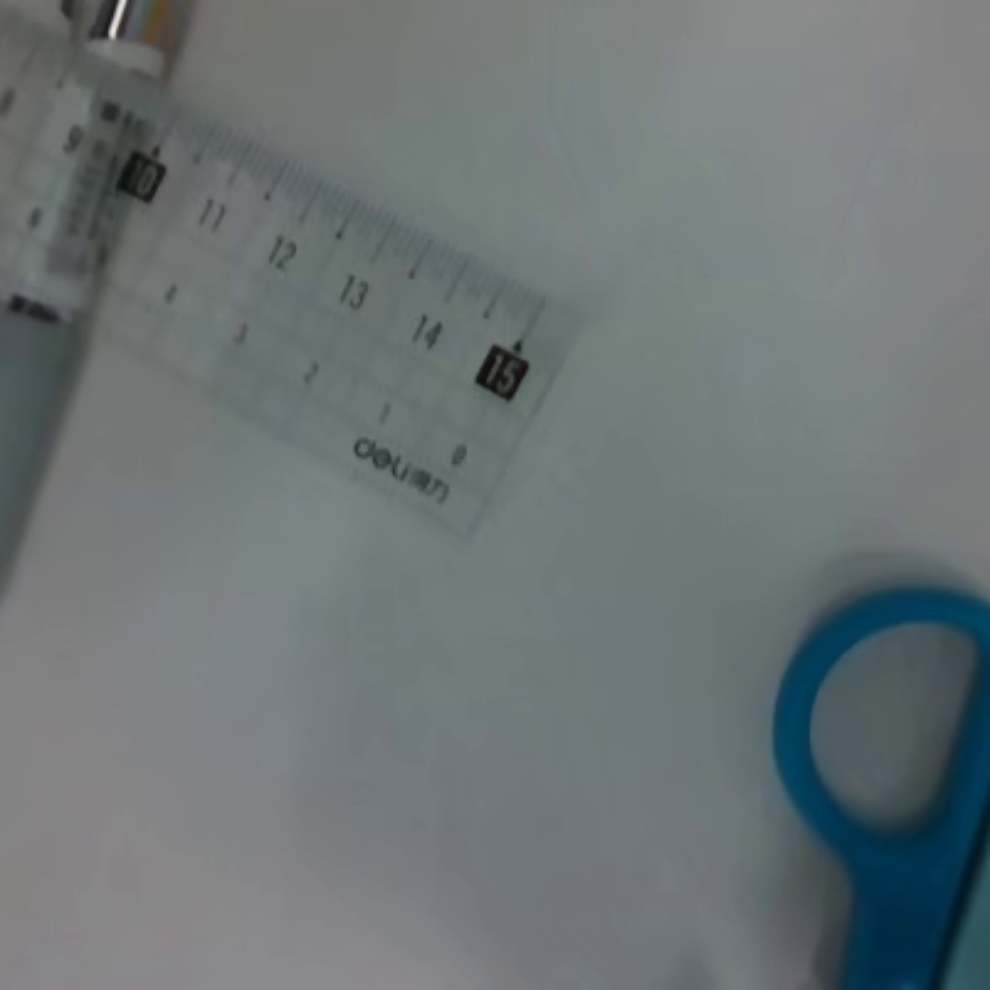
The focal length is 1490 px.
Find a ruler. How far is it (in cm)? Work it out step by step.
Position in the image: (208, 275)
Opposite edges: (37, 304), (155, 85)
Span in pixels = sqrt((155 - 37)^2 + (304 - 85)^2) = 249 px
Real span ≈ 3.1 cm
Distance = focal length * real span / span in pixels = 1490 * 3.1 / 249 = 18.6 cm
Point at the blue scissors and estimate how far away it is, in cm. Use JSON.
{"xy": [976, 771], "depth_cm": 17.6}
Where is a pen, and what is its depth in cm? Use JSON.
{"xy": [23, 398], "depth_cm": 18.5}
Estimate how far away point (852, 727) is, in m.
0.182
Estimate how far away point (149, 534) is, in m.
0.189
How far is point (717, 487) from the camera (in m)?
0.183
